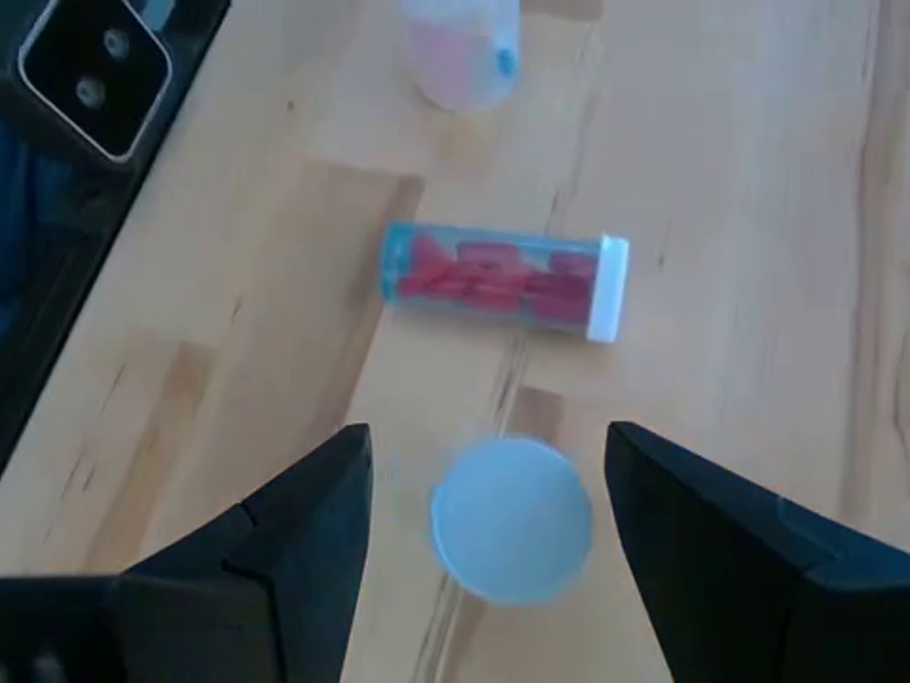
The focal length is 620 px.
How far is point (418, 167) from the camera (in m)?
0.191
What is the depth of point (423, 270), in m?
0.170
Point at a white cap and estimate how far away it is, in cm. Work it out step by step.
Pixel: (615, 247)
Endpoints: (601, 342), (617, 237)
Span in the image = √((617 - 601)² + (342 - 237)²) = 106 px
Real span ≈ 2.7 cm
Distance = focal length · real span / span in the image = 620 · 2.7 / 106 = 15.8 cm
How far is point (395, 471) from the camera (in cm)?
16.2
